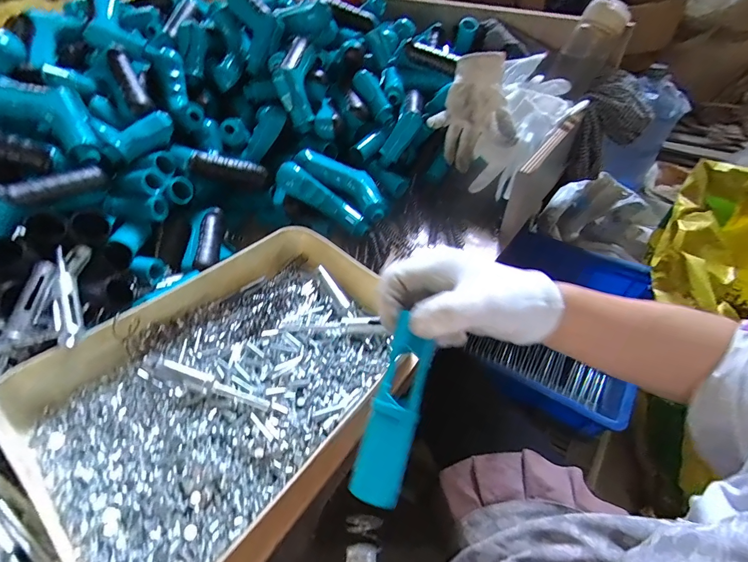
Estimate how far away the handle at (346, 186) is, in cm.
54.6
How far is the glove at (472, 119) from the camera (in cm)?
55.5
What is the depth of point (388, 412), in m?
0.237
